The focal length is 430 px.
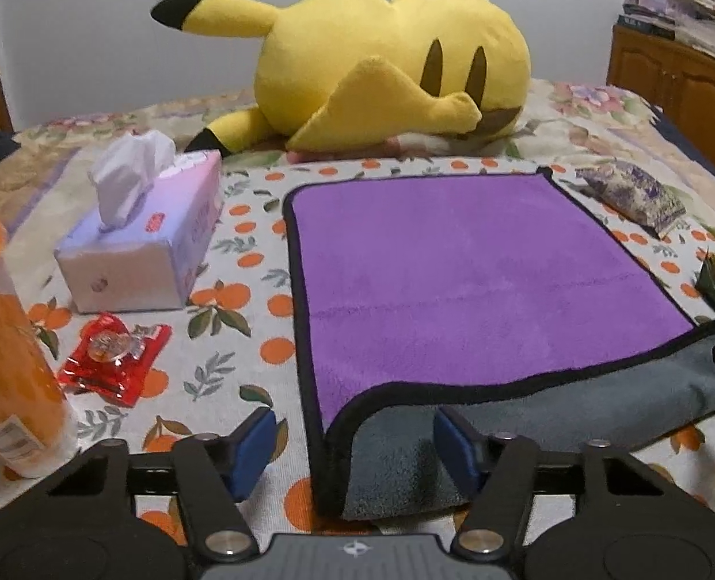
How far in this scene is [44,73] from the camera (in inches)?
47.50

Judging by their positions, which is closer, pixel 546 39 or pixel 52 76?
pixel 52 76

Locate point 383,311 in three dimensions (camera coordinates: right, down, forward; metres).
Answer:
(0.016, 0.013, 0.272)

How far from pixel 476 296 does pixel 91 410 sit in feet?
0.845

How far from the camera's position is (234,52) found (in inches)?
54.05

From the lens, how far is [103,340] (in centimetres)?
23.3

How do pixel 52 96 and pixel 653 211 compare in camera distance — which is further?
pixel 52 96

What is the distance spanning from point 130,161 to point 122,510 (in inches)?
9.45

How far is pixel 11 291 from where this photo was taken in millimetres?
146

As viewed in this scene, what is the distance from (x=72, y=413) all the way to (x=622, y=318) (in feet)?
1.204

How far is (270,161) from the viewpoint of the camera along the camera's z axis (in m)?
0.524

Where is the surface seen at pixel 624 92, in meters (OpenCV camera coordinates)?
(0.690, -0.526, 0.869)

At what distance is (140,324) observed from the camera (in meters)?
0.264

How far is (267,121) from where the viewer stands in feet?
1.880

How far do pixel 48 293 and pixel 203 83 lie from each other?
1430 mm

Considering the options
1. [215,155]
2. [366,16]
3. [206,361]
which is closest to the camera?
[206,361]

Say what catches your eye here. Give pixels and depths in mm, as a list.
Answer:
- tissue box (147, 247): 246 mm
- purple towel (475, 270): 309 mm
- yellow plush toy (383, 69): 418 mm
- red wrapper (115, 350): 228 mm

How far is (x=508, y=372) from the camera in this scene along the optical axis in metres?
0.233
